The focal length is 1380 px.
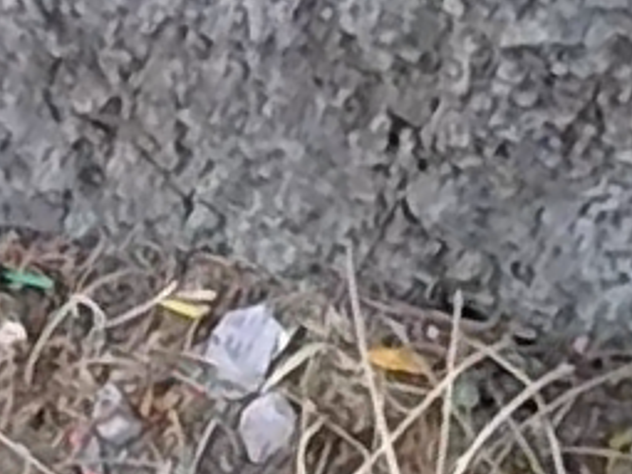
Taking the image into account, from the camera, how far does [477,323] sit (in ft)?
3.599

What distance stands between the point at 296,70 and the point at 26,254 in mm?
291

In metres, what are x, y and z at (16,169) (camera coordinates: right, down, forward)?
(-0.243, -0.054, 1.115)

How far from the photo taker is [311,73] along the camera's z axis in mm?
999

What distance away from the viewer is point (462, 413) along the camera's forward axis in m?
1.034

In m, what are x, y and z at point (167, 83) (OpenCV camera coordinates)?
(-0.111, -0.114, 1.027)

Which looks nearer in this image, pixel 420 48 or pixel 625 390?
pixel 420 48

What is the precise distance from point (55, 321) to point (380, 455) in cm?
28.2

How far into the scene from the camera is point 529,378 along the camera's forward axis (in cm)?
106.4

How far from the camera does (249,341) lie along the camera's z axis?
1.078 metres

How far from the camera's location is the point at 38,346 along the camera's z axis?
1.081 m

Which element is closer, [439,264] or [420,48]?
[420,48]

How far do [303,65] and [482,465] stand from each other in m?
0.313

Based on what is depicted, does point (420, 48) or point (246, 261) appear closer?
point (420, 48)

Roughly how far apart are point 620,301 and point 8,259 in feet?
1.608

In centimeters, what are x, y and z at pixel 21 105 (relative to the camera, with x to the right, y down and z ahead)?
(-23.1, -10.3, 107.9)

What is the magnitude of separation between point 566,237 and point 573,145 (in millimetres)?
88

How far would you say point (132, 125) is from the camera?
42.07 inches

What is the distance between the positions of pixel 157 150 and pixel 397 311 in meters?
0.227

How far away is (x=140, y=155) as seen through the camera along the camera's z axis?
1089mm

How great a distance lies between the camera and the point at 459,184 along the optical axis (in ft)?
3.385
